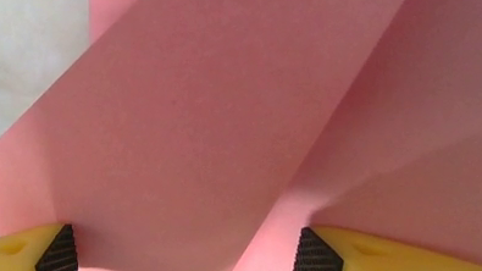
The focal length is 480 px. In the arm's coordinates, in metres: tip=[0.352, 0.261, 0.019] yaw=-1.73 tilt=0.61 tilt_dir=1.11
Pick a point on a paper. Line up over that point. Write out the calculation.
Paper: pixel (190, 121)
Where the gripper would land: (198, 240)
Offset right in the picture ≈ -0.001 m
Offset up in the picture ≈ 0.026 m
Picture right, in the arm's axes = (cos(yaw), sin(yaw)) = (cos(-1.73), sin(-1.73)) = (-0.159, -0.987)
Picture up, in the arm's axes = (-sin(yaw), cos(yaw)) = (0.987, -0.159)
Move = offset right × picture right + offset up × picture up = -0.001 × (-0.159, -0.987) + 0.026 × (0.987, -0.159) = (0.026, -0.003) m
Goal = tip + move = (0.352, 0.261) + (0.026, -0.003) = (0.378, 0.258) m
Distance to move = √(0.026² + (-0.003)²) = 0.026 m
Lined up already (within 0.02 m)? 0.026 ≥ 0.02, so no
